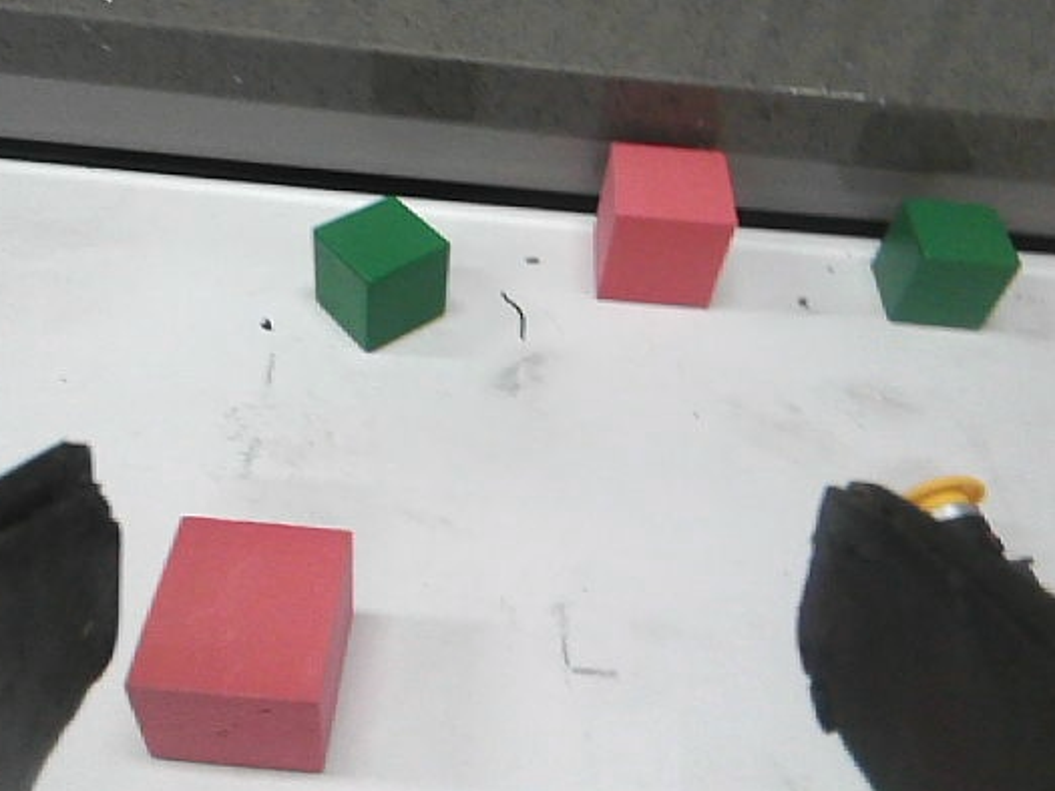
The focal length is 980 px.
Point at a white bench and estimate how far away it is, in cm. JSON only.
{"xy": [686, 474], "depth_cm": 44.2}
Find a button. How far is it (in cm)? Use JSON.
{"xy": [949, 494], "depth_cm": 40.6}
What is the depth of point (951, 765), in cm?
8.0
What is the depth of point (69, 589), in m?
0.089
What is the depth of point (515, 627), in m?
0.384
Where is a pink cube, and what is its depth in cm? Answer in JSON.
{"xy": [246, 637], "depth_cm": 31.0}
